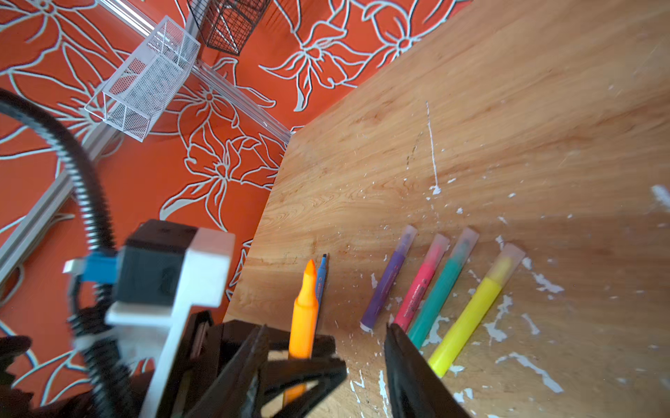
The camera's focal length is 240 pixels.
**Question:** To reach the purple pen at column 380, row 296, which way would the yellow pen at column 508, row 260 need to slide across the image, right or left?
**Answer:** Left.

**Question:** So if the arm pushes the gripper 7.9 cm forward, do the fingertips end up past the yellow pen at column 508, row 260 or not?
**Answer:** No.

